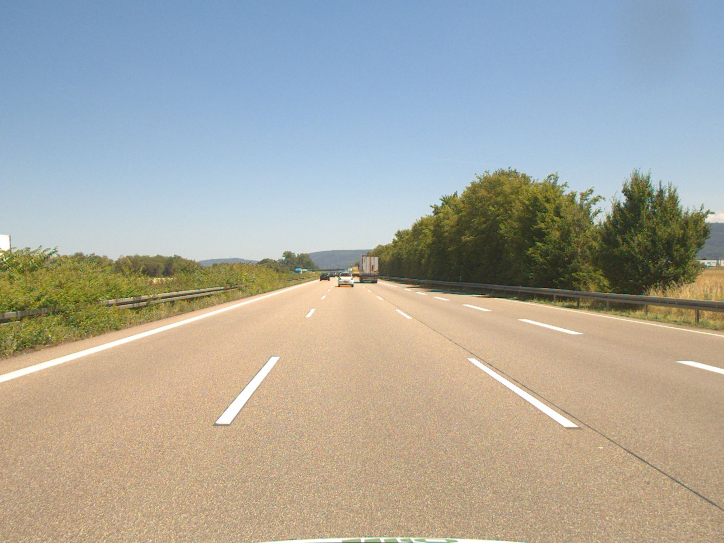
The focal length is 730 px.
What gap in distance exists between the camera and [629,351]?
14798mm

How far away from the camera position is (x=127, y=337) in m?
16.9

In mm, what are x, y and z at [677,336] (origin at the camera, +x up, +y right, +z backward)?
(-1575, 8032, -18625)

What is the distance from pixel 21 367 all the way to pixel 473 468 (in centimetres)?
863

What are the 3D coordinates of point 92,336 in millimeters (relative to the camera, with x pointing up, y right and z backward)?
(-1426, -6219, -16898)

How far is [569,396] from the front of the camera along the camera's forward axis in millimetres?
9268

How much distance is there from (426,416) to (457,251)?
68725 millimetres

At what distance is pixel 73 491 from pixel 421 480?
248 centimetres

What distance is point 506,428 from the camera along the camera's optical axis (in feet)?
24.0

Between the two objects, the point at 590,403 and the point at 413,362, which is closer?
the point at 590,403

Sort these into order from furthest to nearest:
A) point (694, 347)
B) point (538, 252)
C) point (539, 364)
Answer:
point (538, 252), point (694, 347), point (539, 364)

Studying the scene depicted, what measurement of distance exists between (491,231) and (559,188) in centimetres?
631

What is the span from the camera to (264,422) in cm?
752

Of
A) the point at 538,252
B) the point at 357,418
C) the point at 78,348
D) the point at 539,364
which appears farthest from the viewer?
the point at 538,252

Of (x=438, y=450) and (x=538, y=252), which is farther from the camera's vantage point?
(x=538, y=252)

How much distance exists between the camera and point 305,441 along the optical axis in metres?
6.67

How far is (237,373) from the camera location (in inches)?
440

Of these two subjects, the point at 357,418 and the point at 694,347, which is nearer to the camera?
the point at 357,418

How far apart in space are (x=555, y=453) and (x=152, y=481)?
3333 millimetres

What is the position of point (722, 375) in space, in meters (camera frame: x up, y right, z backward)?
(-1.53, 5.58, -11.30)

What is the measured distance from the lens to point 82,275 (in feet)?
62.1

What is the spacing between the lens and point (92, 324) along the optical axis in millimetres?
17185

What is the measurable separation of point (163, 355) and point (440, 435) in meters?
7.80
